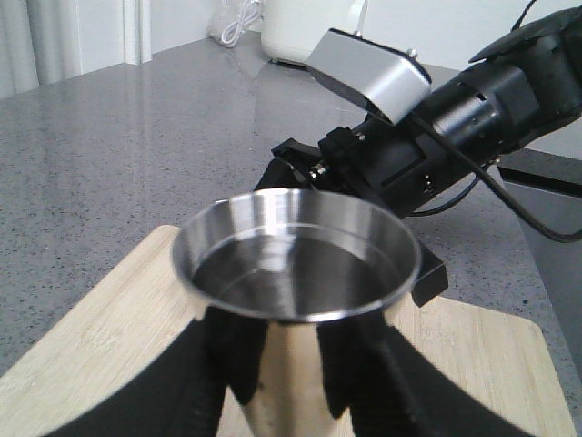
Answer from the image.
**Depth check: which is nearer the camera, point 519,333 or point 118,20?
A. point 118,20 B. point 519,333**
B. point 519,333

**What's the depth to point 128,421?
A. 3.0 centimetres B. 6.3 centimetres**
B. 6.3 centimetres

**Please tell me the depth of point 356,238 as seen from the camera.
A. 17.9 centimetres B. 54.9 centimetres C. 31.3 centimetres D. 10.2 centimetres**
D. 10.2 centimetres

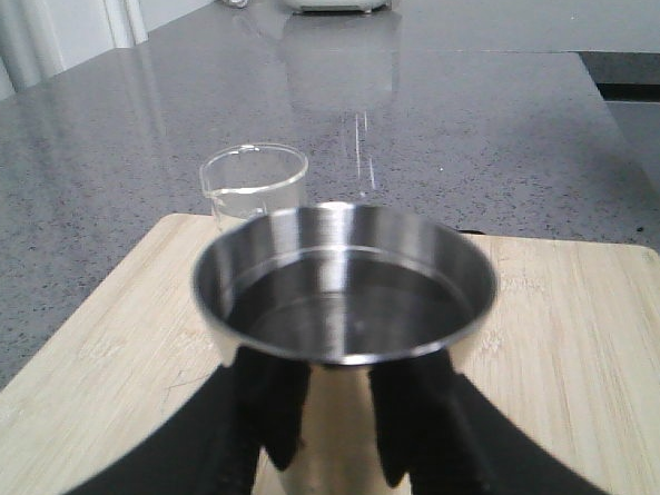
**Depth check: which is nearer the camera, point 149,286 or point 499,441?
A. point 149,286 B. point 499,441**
B. point 499,441

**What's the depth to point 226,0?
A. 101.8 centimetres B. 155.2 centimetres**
A. 101.8 centimetres

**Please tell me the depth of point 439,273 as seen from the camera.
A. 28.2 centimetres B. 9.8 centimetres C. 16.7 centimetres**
B. 9.8 centimetres

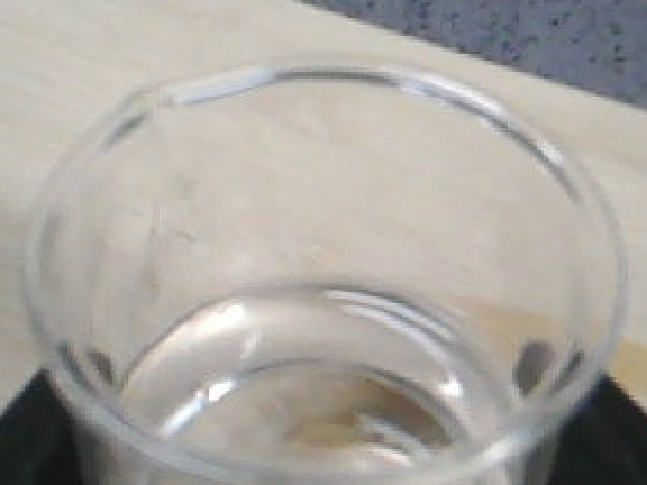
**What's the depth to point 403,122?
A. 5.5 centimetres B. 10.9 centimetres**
B. 10.9 centimetres

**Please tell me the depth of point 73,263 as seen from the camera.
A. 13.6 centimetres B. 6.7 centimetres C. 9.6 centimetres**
C. 9.6 centimetres

